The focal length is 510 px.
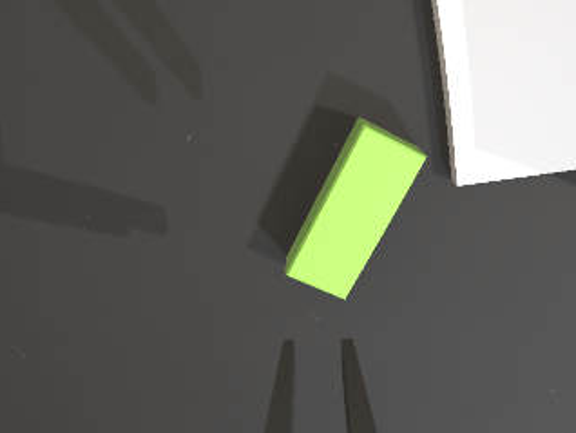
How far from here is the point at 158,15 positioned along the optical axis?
0.194 metres

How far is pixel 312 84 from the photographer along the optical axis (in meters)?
0.203

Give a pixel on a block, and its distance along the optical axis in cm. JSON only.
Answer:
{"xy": [354, 209], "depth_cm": 20.2}

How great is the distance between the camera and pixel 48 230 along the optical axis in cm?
22.9

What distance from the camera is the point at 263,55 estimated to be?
0.654ft

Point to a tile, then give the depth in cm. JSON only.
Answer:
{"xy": [535, 67], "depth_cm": 18.8}

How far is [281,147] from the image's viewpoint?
213 millimetres

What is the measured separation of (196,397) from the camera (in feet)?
0.859

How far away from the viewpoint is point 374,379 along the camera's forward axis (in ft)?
0.834
